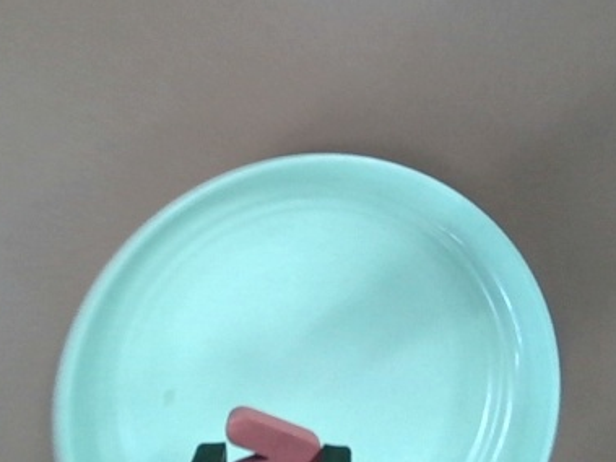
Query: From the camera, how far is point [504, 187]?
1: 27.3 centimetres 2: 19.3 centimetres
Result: 1
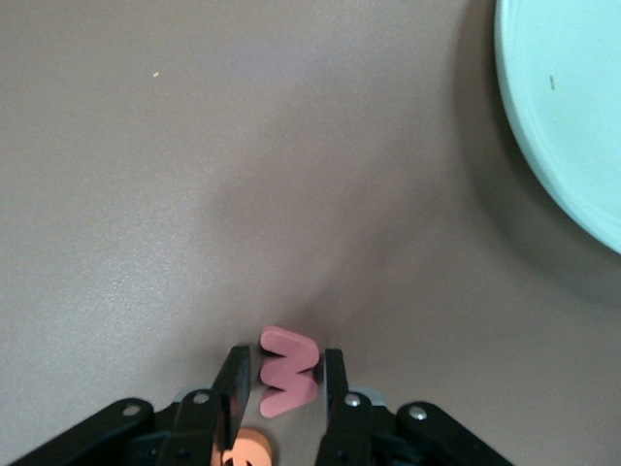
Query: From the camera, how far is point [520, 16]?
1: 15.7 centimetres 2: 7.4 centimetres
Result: 1
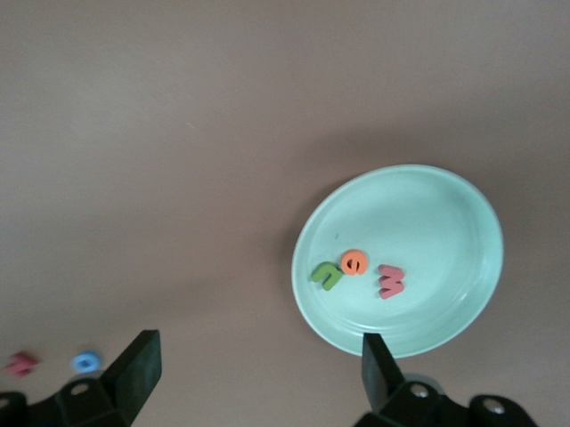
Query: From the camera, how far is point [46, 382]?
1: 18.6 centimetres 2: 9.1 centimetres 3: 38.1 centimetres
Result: 3
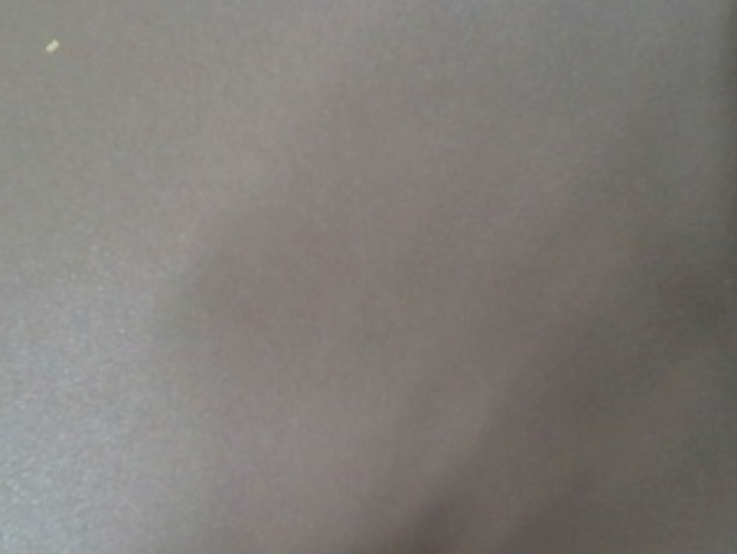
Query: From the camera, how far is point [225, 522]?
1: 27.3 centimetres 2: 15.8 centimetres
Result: 2
